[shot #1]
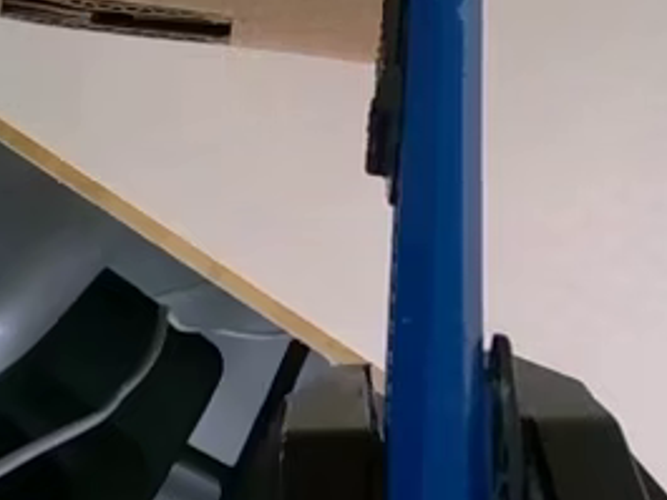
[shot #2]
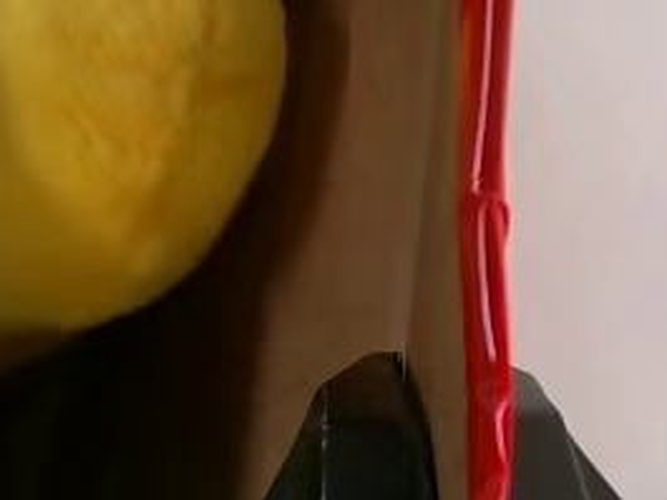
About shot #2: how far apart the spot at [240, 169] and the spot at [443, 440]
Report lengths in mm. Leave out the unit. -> 56
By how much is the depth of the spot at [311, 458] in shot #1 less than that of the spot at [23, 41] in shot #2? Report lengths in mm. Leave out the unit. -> 26
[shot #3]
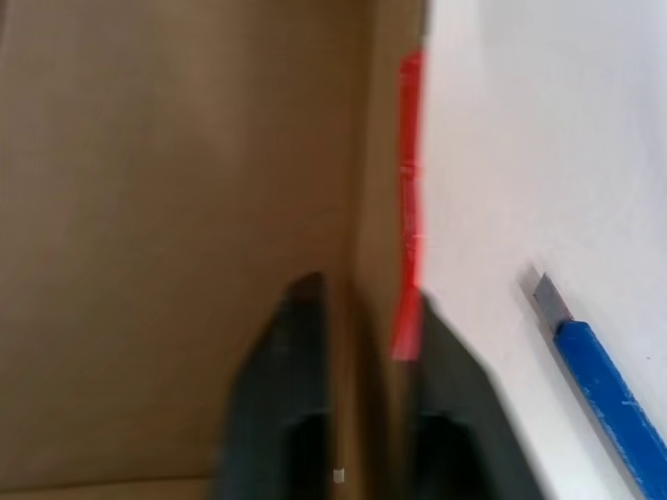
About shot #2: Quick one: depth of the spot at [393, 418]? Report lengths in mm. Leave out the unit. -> 76
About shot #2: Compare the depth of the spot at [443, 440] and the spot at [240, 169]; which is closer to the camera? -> spot at [443, 440]
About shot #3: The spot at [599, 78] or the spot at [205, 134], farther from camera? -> spot at [599, 78]
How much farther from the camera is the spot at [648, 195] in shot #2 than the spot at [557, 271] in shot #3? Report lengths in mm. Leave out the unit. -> 57
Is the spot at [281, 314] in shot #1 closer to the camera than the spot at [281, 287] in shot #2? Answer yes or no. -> No
